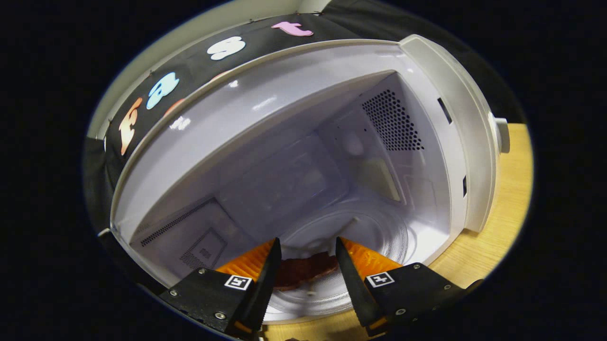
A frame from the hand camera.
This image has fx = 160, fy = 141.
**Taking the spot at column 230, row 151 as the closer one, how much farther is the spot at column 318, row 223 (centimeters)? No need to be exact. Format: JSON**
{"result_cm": 20}

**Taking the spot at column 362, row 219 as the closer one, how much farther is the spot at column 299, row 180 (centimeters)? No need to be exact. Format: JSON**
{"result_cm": 9}

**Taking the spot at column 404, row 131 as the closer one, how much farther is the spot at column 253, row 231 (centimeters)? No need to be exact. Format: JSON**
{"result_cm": 21}

